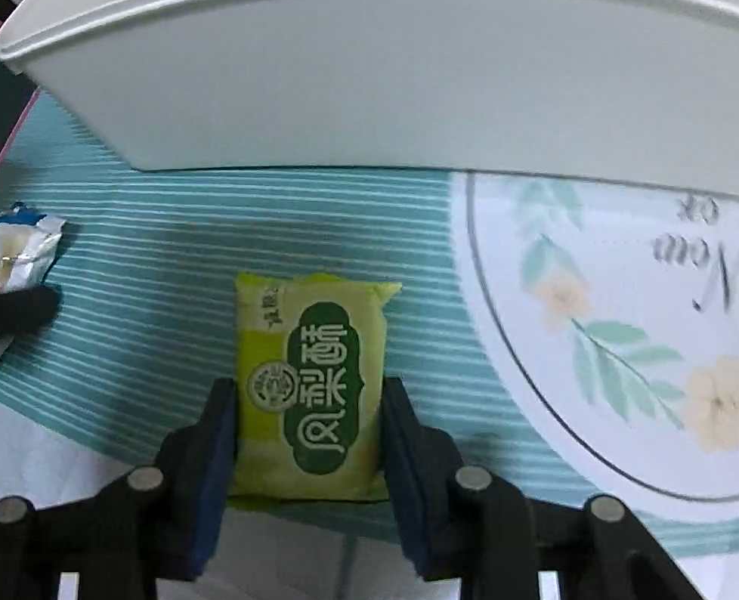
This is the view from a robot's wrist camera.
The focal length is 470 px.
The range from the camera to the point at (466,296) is 5.5 inches.
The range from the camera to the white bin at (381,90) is 4.7 inches.
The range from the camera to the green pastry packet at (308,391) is 4.3 inches.
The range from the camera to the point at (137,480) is 2.8 inches.
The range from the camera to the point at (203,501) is 2.9 inches.
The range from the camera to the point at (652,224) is 5.5 inches.
